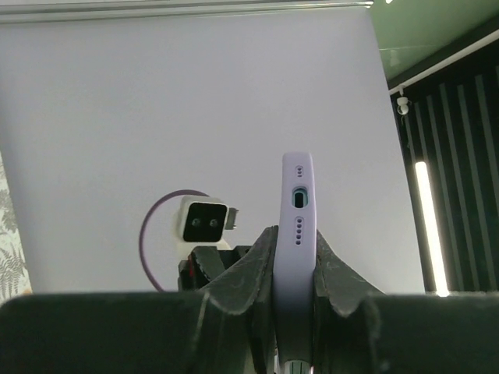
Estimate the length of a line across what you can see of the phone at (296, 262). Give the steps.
Actual size ≈ 1.2 cm
Opposite edges: (274, 261), (315, 263)
Size in pixels = √((315 - 274)² + (263 - 261)²) = 41 px
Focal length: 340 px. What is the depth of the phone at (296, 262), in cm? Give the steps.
Distance from the camera = focal length · actual size / size in pixels = 340 · 1.2 / 41 = 10.0 cm
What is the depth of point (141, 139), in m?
0.785
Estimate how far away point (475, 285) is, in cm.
241.3
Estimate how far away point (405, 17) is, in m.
1.654
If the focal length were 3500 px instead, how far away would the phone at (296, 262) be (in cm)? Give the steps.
Distance from the camera = focal length · actual size / size in pixels = 3500 · 1.2 / 41 = 102.4 cm
